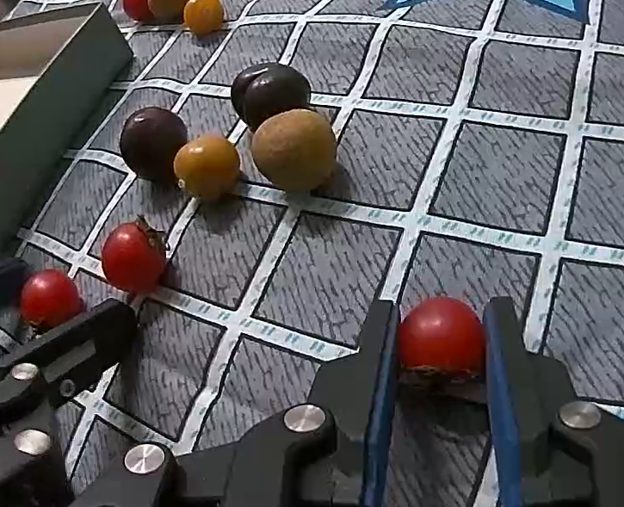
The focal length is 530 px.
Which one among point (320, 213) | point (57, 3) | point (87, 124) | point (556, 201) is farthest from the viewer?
point (57, 3)

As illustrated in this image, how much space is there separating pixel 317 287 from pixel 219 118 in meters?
0.090

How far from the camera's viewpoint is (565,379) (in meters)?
0.085

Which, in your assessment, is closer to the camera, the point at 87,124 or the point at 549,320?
the point at 549,320

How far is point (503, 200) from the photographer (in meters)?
0.142

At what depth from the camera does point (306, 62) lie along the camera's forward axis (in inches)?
7.97

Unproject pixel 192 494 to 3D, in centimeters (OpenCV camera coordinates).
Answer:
(-2.0, 3.6, 7.3)

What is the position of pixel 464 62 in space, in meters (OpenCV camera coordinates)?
(0.053, -0.068, 0.173)

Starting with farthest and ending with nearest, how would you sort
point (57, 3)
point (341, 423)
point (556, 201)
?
point (57, 3)
point (556, 201)
point (341, 423)

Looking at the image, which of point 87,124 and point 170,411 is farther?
point 87,124

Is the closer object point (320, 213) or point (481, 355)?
point (481, 355)

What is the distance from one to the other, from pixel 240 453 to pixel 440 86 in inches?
5.57

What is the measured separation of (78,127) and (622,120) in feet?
0.753

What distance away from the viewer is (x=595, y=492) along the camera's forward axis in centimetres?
5.9

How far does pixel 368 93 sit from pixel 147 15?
0.157m

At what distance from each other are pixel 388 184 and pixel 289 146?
0.032 meters

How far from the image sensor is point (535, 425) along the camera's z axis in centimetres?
7.4

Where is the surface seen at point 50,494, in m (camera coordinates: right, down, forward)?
(-0.058, 0.051, 0.095)

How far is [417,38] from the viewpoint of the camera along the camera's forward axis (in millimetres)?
186

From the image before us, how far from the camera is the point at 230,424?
5.43 inches

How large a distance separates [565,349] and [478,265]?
33mm

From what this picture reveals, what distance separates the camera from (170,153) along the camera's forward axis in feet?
0.606

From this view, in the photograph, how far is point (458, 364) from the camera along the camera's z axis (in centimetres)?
10.5
